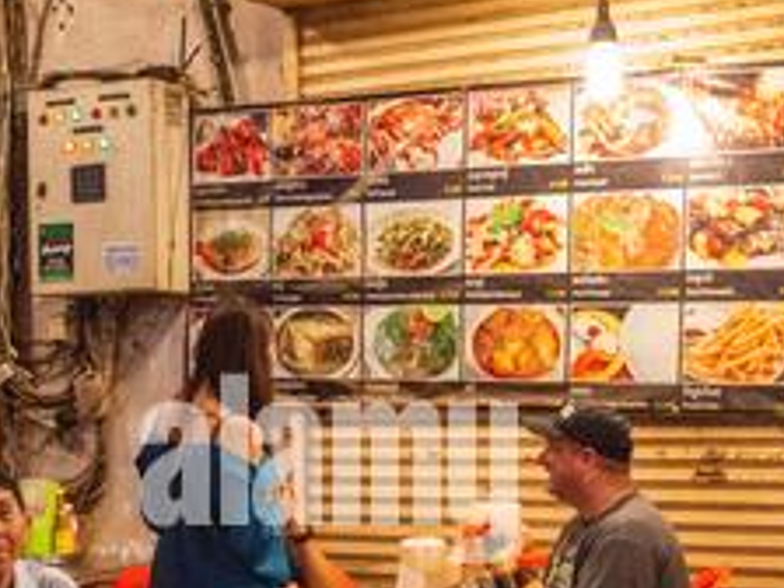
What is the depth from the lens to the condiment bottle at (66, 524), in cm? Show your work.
Edges: (67, 499), (61, 557)
Actual size across the line of sight ≈ 23.5 cm
Apparent size = √((67 - 61)² + (557 - 499)²) = 58 px
Focal length ≈ 1700 px
Depth = focal length · actual size / apparent size = 1700 · 23.5 / 58 = 688.8 cm
